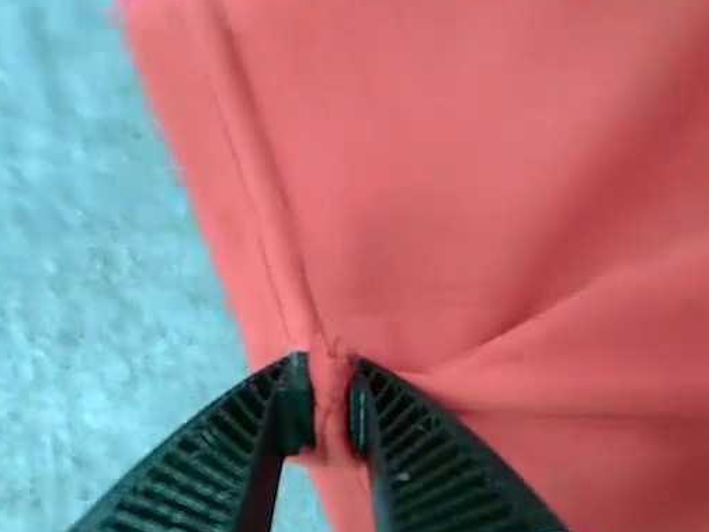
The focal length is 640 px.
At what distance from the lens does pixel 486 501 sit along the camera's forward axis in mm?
87

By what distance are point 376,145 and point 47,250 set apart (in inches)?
3.16

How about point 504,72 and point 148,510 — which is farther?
point 504,72

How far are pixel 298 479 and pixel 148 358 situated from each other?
4.7 centimetres

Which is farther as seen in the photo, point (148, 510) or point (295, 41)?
point (295, 41)

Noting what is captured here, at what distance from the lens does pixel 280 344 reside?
14.2 cm

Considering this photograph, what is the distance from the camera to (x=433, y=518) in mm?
84

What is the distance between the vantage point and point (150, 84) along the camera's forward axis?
13.6cm

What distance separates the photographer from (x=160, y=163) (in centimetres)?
14.3

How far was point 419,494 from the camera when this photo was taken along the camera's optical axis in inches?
3.51

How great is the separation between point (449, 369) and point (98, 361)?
0.082 meters

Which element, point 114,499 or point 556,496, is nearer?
point 114,499

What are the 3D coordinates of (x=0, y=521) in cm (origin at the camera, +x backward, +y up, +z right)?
(-16.0, -6.4, -8.9)

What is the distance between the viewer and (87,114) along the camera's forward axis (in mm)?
143

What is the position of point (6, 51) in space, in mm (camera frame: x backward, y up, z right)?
(-141, 47, -77)

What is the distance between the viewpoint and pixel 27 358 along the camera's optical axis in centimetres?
15.2

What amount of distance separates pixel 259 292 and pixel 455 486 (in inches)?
2.64

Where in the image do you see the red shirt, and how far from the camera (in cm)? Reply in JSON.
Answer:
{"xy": [521, 193], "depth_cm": 13.3}
